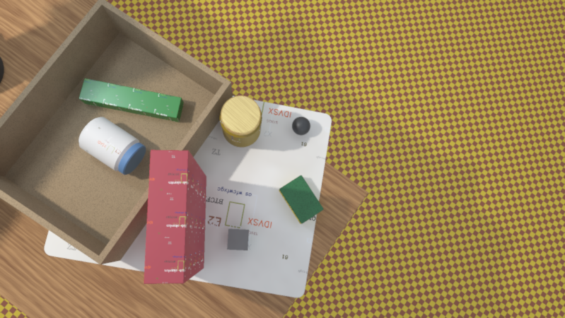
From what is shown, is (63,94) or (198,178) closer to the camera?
(198,178)

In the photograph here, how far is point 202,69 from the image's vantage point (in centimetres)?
82.1

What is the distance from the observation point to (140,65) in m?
0.933

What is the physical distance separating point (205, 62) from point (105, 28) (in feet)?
2.653

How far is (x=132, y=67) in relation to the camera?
0.931 metres

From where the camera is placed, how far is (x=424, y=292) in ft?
5.246

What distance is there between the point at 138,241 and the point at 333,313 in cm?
92.4

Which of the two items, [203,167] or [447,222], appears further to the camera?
[447,222]

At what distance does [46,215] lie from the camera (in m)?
0.788

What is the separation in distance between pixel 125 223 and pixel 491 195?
1.429 meters

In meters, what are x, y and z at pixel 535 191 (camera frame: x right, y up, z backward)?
(0.996, -0.128, -1.702)

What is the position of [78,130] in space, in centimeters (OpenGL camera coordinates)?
(-42.3, 5.8, -89.8)

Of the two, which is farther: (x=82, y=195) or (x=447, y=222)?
(x=447, y=222)

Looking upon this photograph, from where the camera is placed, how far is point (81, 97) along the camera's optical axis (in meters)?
0.874

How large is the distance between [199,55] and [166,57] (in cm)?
82.2

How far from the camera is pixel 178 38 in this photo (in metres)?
1.693

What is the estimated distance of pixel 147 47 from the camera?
0.915 m
